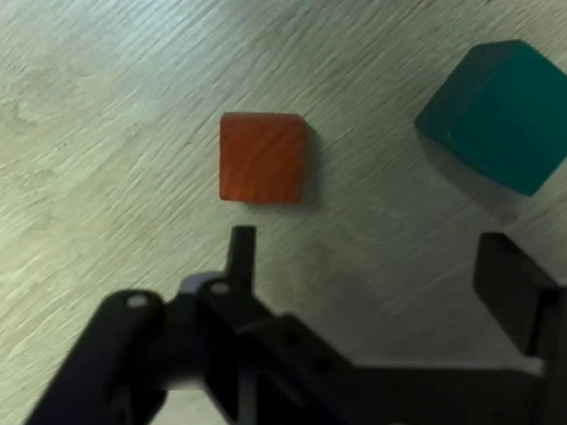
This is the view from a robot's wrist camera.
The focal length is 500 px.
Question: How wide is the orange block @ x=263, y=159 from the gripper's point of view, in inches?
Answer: A grasp on the orange block @ x=263, y=159 requires a jaw opening of about 1.6 in.

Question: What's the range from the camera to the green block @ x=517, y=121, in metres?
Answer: The depth of the green block @ x=517, y=121 is 0.213 m.

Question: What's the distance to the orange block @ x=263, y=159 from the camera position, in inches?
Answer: The depth of the orange block @ x=263, y=159 is 8.9 in.

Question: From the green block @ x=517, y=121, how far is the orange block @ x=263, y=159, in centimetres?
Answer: From the green block @ x=517, y=121 to the orange block @ x=263, y=159 it is 11.0 cm.

